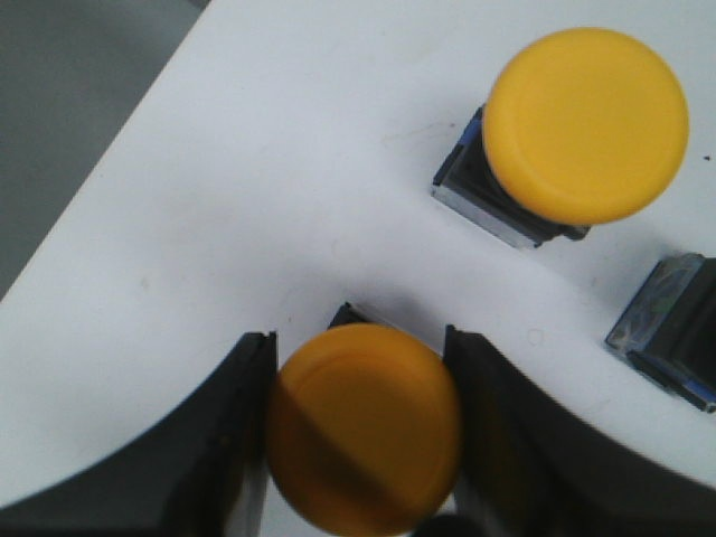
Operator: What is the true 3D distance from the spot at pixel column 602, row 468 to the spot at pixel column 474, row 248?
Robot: About 0.111m.
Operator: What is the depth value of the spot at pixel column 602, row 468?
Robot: About 0.071m.
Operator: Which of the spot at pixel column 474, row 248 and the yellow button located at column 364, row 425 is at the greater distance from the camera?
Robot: The spot at pixel column 474, row 248.
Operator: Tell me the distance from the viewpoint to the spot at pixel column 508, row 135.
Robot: About 0.105m.
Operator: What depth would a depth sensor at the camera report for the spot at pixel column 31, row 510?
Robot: About 0.061m.
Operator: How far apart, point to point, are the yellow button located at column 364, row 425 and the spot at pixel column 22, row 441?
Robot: About 0.132m.
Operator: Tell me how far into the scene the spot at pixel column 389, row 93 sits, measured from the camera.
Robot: About 0.182m.
